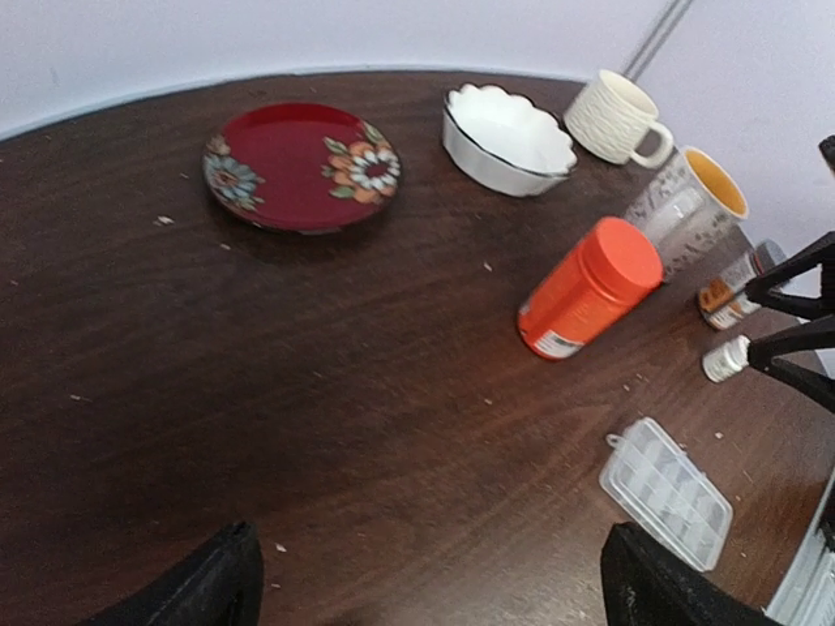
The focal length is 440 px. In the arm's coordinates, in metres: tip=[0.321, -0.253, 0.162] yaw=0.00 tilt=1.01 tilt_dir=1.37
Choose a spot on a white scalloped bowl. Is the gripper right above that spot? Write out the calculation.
White scalloped bowl: pixel (508, 131)
Spot straight below the gripper: (350, 560)
Offset right in the picture ≈ 0.123 m
Offset up in the picture ≈ 0.402 m
Picture right, in the arm's axes = (cos(yaw), sin(yaw)) = (cos(0.00), sin(0.00)) = (1.000, 0.000)
Picture up, in the arm's axes = (-sin(yaw), cos(yaw)) = (0.000, 1.000)
Move = offset right · picture right + offset up · picture up = 0.123 · (1.000, 0.000) + 0.402 · (0.000, 1.000) = (0.123, 0.402) m
New position = tip + move = (0.321, -0.253) + (0.123, 0.402) = (0.444, 0.149) m
Distance to move = √(0.123² + 0.402²) = 0.420 m
Lined up (within 0.02 m)? 0.420 ≥ 0.02, so no
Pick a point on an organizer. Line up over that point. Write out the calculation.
Organizer: pixel (666, 493)
Spot straight below the gripper: (350, 560)
Offset right in the picture ≈ 0.238 m
Offset up in the picture ≈ 0.040 m
Picture right, in the arm's axes = (cos(yaw), sin(yaw)) = (cos(0.00), sin(0.00)) = (1.000, 0.000)
Picture up, in the arm's axes = (-sin(yaw), cos(yaw)) = (0.000, 1.000)
Move = offset right · picture right + offset up · picture up = 0.238 · (1.000, 0.000) + 0.040 · (0.000, 1.000) = (0.238, 0.040) m
New position = tip + move = (0.321, -0.253) + (0.238, 0.040) = (0.559, -0.213) m
Distance to move = √(0.238² + 0.040²) = 0.241 m
Lined up already (within 0.02 m)? 0.241 ≥ 0.02, so no
